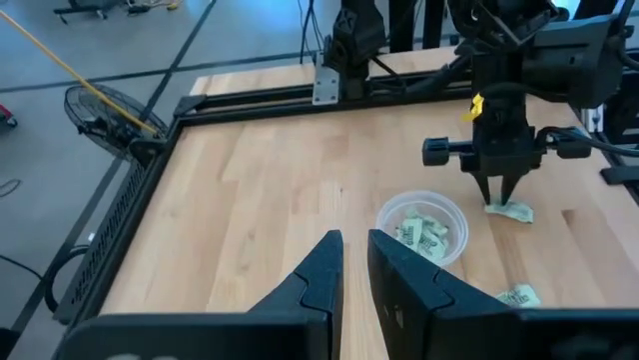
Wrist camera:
camera to the surface at (317,215) distance pls 48.5 cm.
camera to the surface at (91,256) distance pls 48.5 cm.
camera to the surface at (98,219) distance pls 156.9 cm.
camera to the surface at (144,281) distance pls 45.4 cm.
